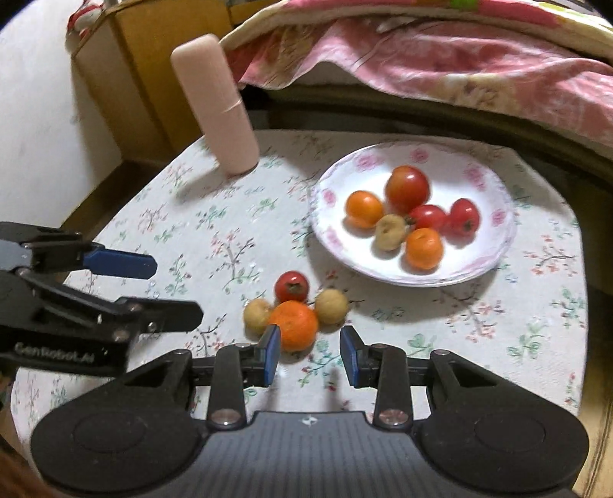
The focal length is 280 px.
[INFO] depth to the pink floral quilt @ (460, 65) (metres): 0.194
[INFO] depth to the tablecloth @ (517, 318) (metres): 0.171
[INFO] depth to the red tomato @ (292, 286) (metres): 0.207
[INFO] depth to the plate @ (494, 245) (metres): 0.185
